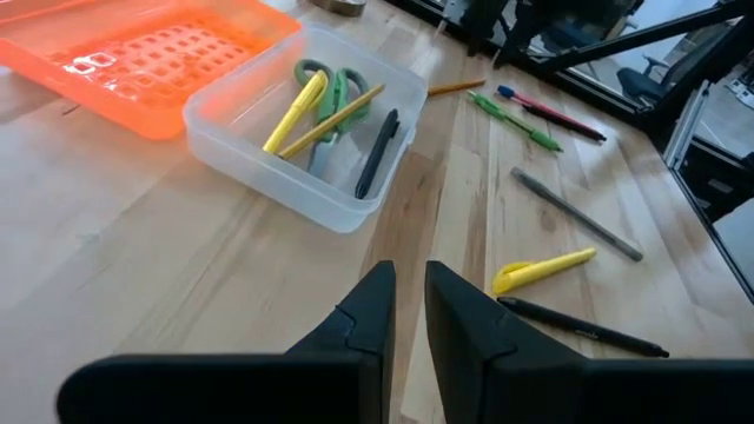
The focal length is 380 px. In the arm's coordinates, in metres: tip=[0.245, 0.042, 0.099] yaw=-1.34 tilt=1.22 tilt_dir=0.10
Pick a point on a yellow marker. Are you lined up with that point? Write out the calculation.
Yellow marker: at (522, 272)
Where the gripper would land if lowered vertically: (325, 418)
Error right in the picture ~ 0.134 m
Error up in the picture ~ 0.115 m
Picture right, in the arm's axes = (cos(yaw), sin(yaw)) = (cos(-1.34), sin(-1.34)) = (0.229, -0.973)
Picture up, in the arm's axes = (-sin(yaw), cos(yaw)) = (0.973, 0.229)
Move = error right * picture right + error up * picture up = 0.134 * (0.229, -0.973) + 0.115 * (0.973, 0.229) = (0.143, -0.104) m
Target = tip + move = (0.245, 0.042) + (0.143, -0.104) = (0.388, -0.062) m
Length of the move = sqrt(0.143**2 + (-0.104)**2) = 0.177 m
Lined up (within 0.02 m)? 0.177 >= 0.02, so no
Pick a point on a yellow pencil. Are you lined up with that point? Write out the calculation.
Yellow pencil: at (325, 125)
Where the gripper would land if lowered vertically: (325, 418)
Error right in the picture ~ -0.031 m
Error up in the picture ~ 0.202 m
Picture right, in the arm's axes = (cos(yaw), sin(yaw)) = (cos(-1.34), sin(-1.34)) = (0.229, -0.973)
Picture up, in the arm's axes = (-sin(yaw), cos(yaw)) = (0.973, 0.229)
Move = error right * picture right + error up * picture up = -0.031 * (0.229, -0.973) + 0.202 * (0.973, 0.229) = (0.189, 0.076) m
Target = tip + move = (0.245, 0.042) + (0.189, 0.076) = (0.434, 0.118) m
Length of the move = sqrt(0.189**2 + 0.076**2) = 0.204 m
Lined up (within 0.02 m)? 0.204 >= 0.02, so no
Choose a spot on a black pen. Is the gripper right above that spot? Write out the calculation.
Black pen: at (595, 335)
Where the gripper would land if lowered vertically: (325, 418)
Error right in the picture ~ 0.191 m
Error up in the picture ~ 0.079 m
Picture right, in the arm's axes = (cos(yaw), sin(yaw)) = (cos(-1.34), sin(-1.34)) = (0.229, -0.973)
Picture up, in the arm's axes = (-sin(yaw), cos(yaw)) = (0.973, 0.229)
Move = error right * picture right + error up * picture up = 0.191 * (0.229, -0.973) + 0.079 * (0.973, 0.229) = (0.121, -0.168) m
Target = tip + move = (0.245, 0.042) + (0.121, -0.168) = (0.366, -0.126) m
Length of the move = sqrt(0.121**2 + (-0.168)**2) = 0.207 m
Lined up (within 0.02 m)? 0.207 >= 0.02, so no
